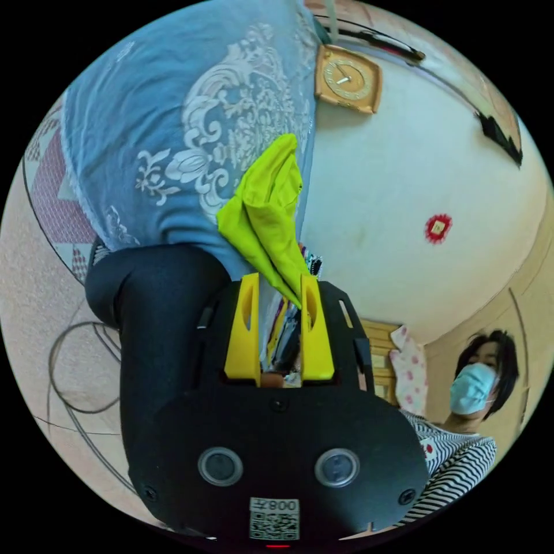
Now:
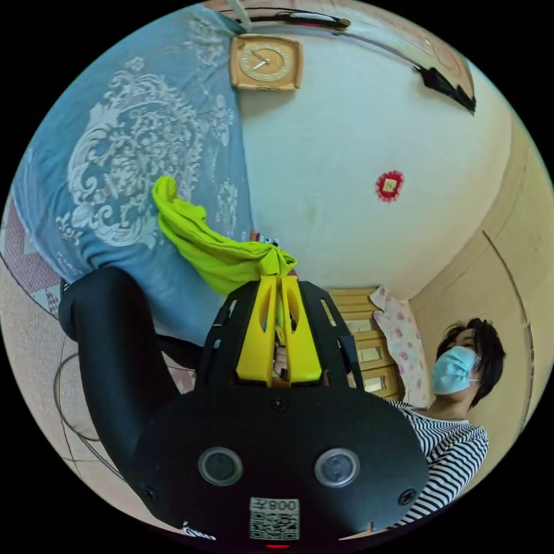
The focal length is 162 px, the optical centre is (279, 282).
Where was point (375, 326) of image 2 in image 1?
[389, 364]
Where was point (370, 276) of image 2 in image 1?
[396, 312]
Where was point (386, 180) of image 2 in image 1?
[436, 222]
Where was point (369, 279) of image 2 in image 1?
[395, 316]
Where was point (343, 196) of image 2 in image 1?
[394, 230]
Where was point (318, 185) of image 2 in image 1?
[374, 214]
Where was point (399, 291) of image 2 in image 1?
[419, 334]
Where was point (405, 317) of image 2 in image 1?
[419, 361]
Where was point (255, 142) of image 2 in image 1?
[325, 157]
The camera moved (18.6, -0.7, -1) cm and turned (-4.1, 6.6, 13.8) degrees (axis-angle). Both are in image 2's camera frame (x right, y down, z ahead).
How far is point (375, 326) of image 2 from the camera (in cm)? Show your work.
In image 1: (389, 364)
Lens distortion: too large to triangulate
Depth by eye ≈ 240.8 cm
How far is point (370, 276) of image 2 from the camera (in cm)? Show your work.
In image 1: (396, 312)
Lens distortion: too large to triangulate
Depth by eye ≈ 252.7 cm
